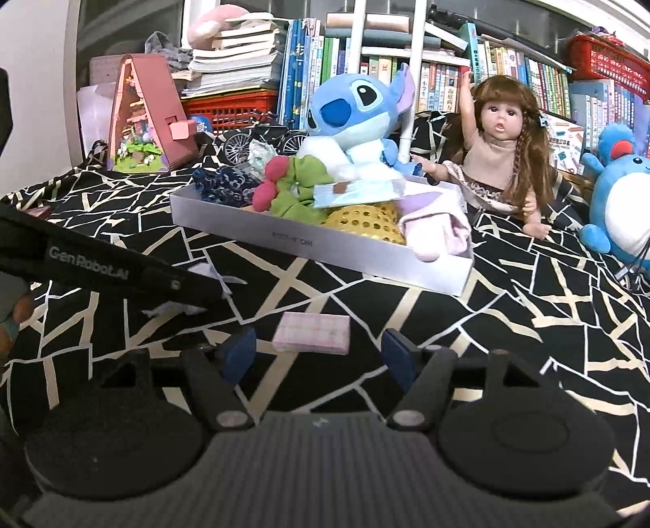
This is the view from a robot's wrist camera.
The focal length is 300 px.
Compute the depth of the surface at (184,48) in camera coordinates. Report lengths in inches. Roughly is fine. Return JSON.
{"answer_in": 23}
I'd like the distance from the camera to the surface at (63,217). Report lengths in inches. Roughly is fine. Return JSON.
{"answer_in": 13}
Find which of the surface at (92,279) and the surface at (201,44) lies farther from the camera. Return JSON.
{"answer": "surface at (201,44)"}
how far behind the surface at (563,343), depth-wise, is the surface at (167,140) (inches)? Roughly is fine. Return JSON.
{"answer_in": 12}
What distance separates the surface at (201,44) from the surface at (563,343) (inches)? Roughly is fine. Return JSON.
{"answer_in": 32}
